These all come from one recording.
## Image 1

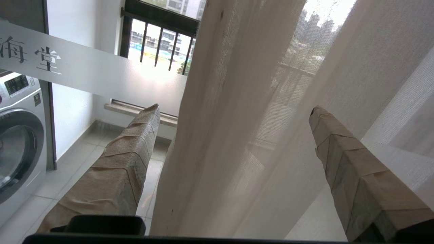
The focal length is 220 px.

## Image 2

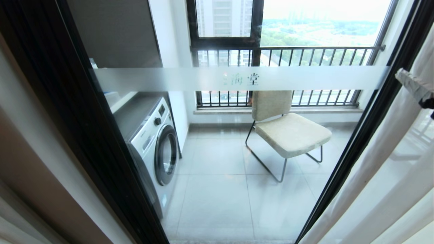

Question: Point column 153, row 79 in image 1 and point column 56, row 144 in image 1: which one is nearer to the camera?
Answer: Point column 153, row 79 in image 1

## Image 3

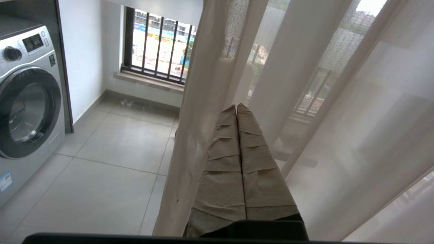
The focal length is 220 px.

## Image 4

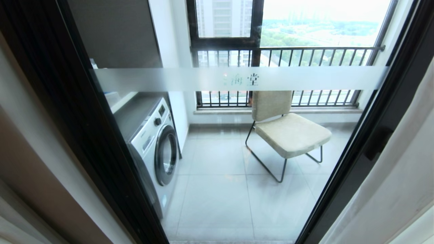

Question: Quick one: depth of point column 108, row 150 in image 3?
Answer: 1.63 metres

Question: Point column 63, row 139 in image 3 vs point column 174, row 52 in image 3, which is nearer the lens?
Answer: Point column 63, row 139 in image 3

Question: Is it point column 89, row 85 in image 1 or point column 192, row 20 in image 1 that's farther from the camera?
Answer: Point column 192, row 20 in image 1

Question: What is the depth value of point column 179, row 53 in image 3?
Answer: 2.04 metres

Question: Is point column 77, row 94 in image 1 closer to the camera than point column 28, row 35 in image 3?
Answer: No

